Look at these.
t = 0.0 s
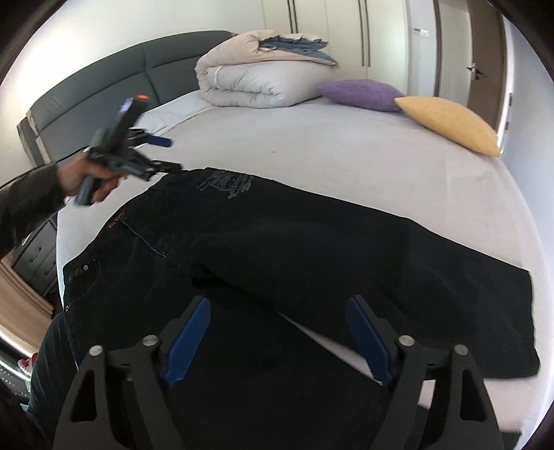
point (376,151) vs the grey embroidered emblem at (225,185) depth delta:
0.132 metres
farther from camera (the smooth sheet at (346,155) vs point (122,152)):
The smooth sheet at (346,155)
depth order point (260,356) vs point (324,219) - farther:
Point (324,219)
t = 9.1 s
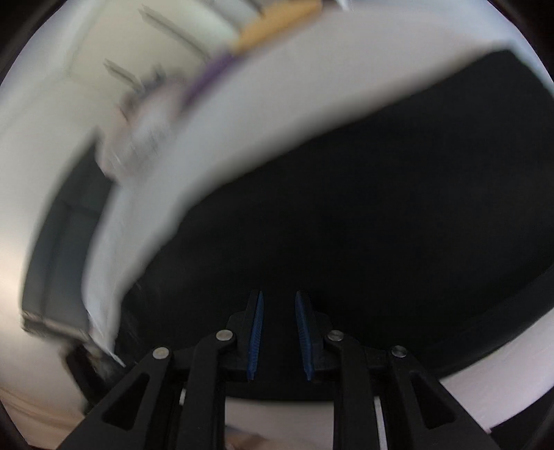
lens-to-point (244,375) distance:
0.064 metres
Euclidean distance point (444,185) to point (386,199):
0.051 metres
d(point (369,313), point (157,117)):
1.179 metres
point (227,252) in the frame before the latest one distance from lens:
0.234 metres
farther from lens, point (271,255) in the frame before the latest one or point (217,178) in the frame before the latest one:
Point (217,178) in the frame before the latest one
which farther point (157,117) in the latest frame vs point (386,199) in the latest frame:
Point (157,117) in the latest frame
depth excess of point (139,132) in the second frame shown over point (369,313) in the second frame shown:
0.721 metres
